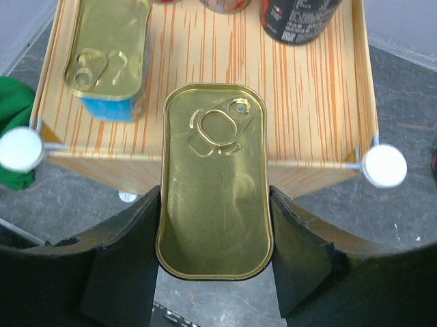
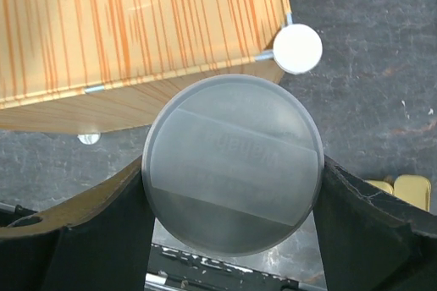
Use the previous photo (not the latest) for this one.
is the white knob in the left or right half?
right

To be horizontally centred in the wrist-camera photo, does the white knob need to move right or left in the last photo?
left

